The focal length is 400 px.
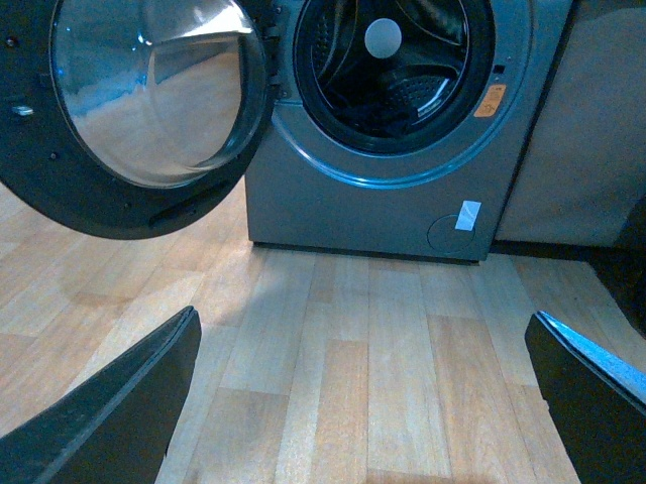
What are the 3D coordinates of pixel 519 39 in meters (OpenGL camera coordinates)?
(0.372, 0.393, -0.753)

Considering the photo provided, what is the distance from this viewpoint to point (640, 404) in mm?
70

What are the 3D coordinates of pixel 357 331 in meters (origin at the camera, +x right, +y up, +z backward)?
(0.075, -0.177, -0.852)

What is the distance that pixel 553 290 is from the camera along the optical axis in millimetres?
997

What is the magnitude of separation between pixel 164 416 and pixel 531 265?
1.159 m

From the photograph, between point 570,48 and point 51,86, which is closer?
point 51,86

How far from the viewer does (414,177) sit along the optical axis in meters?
0.931

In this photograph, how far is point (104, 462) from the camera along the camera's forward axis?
0.215 feet

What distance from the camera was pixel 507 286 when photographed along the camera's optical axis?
1.001 meters

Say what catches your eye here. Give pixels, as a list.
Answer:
- washing machine [373,212]

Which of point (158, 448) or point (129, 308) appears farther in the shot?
point (129, 308)

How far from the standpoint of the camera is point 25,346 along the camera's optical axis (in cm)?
76.9

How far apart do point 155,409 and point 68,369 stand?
801 millimetres

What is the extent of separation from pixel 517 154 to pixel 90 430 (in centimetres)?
96.9

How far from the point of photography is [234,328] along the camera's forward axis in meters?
0.838

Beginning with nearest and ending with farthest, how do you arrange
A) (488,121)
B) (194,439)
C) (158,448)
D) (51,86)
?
(158,448) < (51,86) < (194,439) < (488,121)

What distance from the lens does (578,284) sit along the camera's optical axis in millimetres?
1022

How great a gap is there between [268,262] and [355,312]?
0.885 ft
